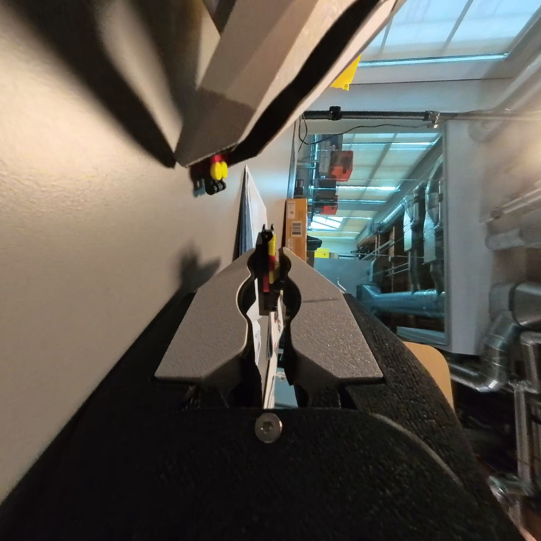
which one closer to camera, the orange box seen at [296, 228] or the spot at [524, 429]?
the orange box seen at [296, 228]
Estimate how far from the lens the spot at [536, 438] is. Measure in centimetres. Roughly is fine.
Depth: 214 centimetres.
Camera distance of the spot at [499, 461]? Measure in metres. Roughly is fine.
Looks like 2.51 metres.
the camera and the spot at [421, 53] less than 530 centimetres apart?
yes
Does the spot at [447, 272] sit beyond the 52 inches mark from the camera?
yes
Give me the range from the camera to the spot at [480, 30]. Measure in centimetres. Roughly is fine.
I'd say 238 centimetres.
